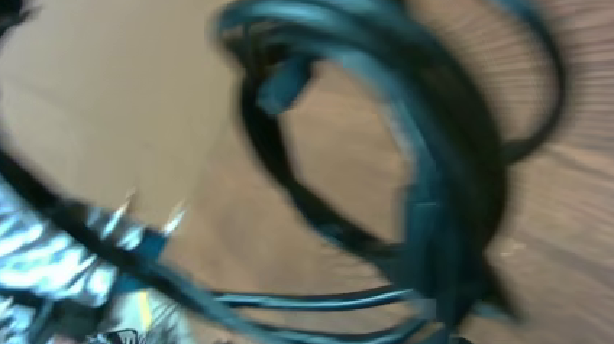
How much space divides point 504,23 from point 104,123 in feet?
2.26

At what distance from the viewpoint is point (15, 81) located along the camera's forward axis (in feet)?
2.55

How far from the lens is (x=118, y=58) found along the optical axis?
84.4 cm

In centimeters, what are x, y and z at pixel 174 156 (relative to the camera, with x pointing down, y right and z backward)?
(-3.0, -26.4, -93.0)

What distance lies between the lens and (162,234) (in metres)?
0.97

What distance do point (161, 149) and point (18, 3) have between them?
2.773 ft

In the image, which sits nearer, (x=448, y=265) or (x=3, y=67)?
(x=448, y=265)

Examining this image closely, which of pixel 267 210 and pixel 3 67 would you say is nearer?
pixel 267 210

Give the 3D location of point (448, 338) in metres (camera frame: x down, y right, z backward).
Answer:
(0.035, 0.029, -0.097)

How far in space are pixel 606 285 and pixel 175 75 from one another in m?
0.79

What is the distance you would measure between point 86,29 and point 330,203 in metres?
0.56

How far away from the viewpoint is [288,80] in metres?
0.12

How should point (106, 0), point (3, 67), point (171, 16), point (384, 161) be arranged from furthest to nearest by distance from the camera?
point (171, 16) > point (106, 0) > point (3, 67) > point (384, 161)

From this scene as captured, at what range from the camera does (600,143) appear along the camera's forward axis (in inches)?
13.44

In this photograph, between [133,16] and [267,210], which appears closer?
[267,210]

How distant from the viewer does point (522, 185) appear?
0.38 meters

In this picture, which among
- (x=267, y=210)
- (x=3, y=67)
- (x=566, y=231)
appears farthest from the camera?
(x=3, y=67)

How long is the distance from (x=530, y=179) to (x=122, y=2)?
0.74m

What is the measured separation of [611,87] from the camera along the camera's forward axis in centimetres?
35.3

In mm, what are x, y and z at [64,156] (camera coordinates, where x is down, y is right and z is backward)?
(-27, -438, -835)

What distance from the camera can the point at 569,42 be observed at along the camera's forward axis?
1.304 feet

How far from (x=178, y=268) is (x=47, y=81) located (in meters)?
0.40

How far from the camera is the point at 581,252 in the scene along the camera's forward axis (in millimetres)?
319
